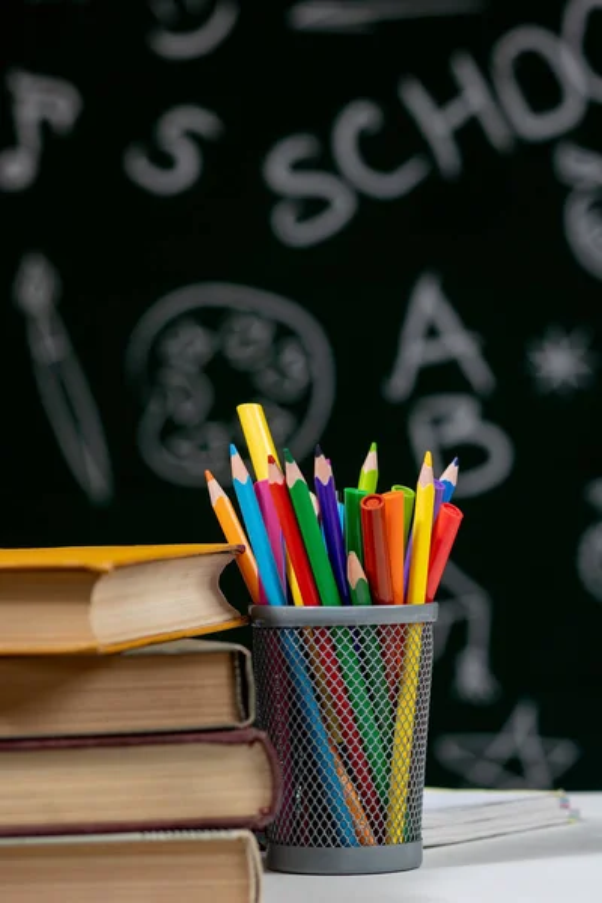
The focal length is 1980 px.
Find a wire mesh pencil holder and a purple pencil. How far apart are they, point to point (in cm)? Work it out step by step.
Wire mesh pencil holder: at (346, 733), depth ≈ 74.9 cm
Purple pencil: at (331, 522), depth ≈ 76.3 cm
Gap across the image ≈ 7.9 cm
Depth gap = 76.3 - 74.9 = 1.4 cm
Distance = sqrt(gap across the image^2 + depth gap^2) = sqrt(7.9^2 + 1.4^2) = 8.0 cm
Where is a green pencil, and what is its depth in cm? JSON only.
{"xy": [373, 659], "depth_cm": 75.4}
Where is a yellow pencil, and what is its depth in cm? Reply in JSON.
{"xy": [411, 656], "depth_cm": 76.3}
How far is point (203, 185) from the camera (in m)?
1.033
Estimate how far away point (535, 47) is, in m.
1.020
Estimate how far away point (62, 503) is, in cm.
102.5
